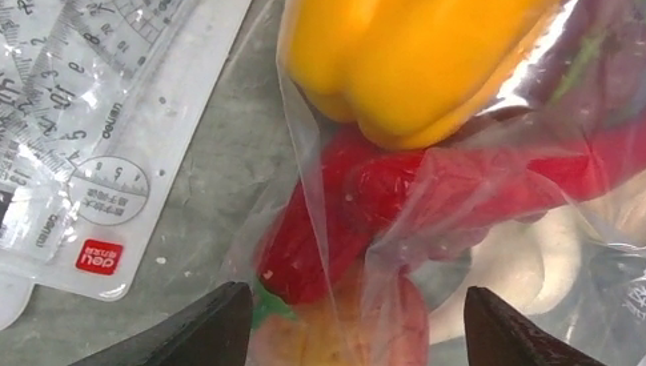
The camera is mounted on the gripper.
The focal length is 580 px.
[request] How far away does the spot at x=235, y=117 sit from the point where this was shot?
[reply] ~0.209 meters
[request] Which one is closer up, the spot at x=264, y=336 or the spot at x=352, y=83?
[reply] the spot at x=352, y=83
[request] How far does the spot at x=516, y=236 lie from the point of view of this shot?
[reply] ~0.229 meters
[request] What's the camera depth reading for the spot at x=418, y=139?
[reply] ~0.159 meters
